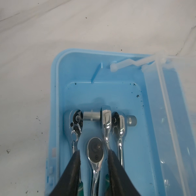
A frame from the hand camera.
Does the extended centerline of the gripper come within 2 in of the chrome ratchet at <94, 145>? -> Yes.
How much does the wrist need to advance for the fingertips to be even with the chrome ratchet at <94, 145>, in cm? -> 4.4 cm.
